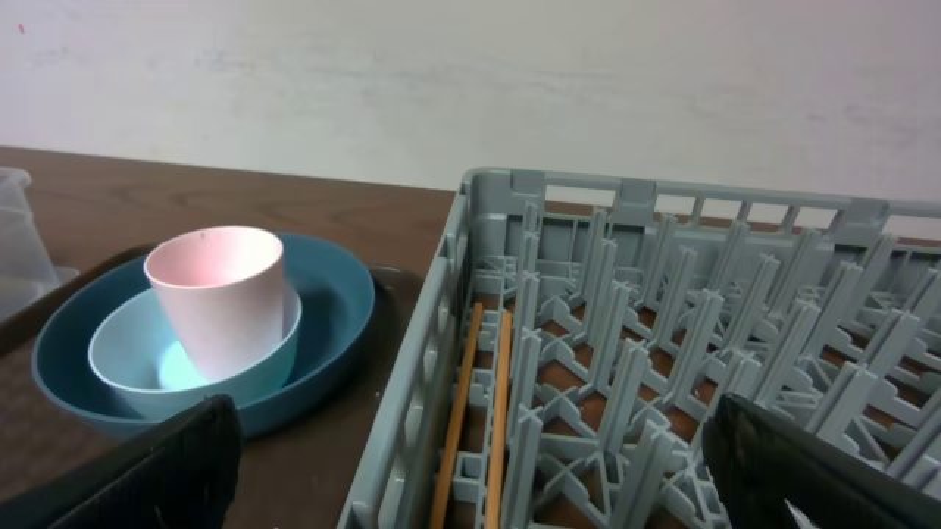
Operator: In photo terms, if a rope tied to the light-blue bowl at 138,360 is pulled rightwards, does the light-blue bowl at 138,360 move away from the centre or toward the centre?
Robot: toward the centre
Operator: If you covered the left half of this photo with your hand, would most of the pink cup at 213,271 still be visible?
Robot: no
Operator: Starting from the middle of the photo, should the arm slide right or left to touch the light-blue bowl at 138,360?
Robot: left
